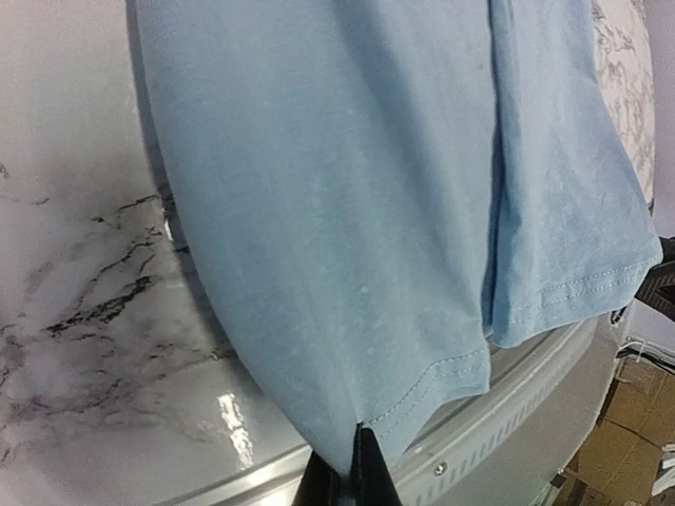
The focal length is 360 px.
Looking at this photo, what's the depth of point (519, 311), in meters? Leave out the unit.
0.152
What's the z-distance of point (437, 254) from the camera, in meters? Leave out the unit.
0.118
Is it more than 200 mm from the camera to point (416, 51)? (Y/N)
N
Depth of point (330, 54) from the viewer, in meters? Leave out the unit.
0.087
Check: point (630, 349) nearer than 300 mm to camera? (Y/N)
N
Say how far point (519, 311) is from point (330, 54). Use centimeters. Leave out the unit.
13.5
